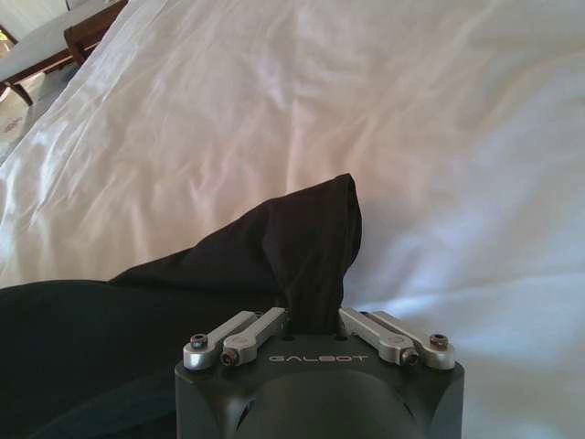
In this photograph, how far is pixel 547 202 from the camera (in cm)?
23.6

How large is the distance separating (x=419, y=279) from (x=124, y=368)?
0.771ft

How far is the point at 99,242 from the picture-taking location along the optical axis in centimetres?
42.1

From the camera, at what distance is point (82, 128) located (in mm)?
629

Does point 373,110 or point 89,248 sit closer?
point 373,110

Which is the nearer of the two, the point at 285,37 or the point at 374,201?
the point at 374,201

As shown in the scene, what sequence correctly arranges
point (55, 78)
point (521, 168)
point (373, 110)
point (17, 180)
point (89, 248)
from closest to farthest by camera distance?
point (521, 168) → point (373, 110) → point (89, 248) → point (17, 180) → point (55, 78)

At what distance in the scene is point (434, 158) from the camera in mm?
281

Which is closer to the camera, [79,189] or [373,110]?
[373,110]

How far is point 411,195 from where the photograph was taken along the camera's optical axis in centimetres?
27.4

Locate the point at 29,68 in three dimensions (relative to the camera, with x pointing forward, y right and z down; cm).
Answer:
(300.5, -219.4, -131.1)

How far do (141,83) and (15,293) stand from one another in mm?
430

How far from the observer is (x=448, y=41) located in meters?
0.371

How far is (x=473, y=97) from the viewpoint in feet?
0.985

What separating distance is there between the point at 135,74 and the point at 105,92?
0.079 meters

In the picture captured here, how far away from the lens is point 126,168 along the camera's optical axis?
50.5cm

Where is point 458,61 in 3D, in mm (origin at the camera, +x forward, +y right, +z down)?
(337, 162, -153)

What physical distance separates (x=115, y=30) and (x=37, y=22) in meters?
3.448

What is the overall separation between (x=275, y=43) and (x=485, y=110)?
1.169 feet

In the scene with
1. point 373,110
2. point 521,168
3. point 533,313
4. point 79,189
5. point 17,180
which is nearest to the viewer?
point 533,313

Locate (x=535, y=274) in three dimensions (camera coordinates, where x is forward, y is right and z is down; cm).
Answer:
(21.5, 14.9, 3.2)

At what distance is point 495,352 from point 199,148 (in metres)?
0.391

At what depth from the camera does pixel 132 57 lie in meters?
0.753
